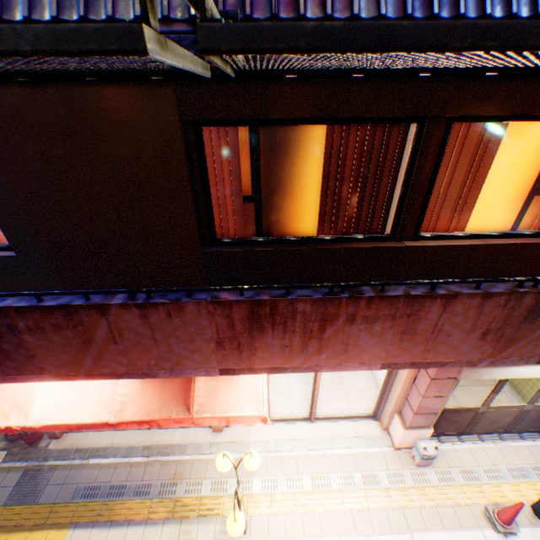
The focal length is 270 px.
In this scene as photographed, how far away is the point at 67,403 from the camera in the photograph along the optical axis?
4543mm

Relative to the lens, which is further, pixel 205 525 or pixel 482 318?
pixel 205 525

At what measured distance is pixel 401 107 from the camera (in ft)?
9.82

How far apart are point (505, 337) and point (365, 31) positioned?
372 centimetres

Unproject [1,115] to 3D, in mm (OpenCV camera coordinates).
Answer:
(-2897, -1669, 2910)

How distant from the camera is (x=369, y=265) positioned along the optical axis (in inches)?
162

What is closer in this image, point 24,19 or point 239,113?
point 24,19

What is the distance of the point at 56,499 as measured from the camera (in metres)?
5.70

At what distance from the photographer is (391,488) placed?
5.80 metres

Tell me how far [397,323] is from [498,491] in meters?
6.04

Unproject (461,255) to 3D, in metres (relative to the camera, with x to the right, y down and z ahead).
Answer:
(2.89, -0.22, 4.07)

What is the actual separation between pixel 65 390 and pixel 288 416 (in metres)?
4.93

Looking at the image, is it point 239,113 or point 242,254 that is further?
point 242,254

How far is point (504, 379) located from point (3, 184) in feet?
29.2

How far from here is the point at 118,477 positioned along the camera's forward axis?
6.02m

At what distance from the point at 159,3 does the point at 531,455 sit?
10.1m

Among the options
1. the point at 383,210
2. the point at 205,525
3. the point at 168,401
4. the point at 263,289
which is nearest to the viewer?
the point at 263,289

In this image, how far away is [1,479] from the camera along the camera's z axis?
6.01 metres

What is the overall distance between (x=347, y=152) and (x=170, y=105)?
2.20 metres

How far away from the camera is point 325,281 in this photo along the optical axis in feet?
13.9

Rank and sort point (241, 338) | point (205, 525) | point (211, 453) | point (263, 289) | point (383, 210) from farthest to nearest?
point (211, 453), point (205, 525), point (383, 210), point (241, 338), point (263, 289)

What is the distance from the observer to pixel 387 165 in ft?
12.1

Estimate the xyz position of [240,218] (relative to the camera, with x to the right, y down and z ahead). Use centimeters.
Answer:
(-43, -76, 403)
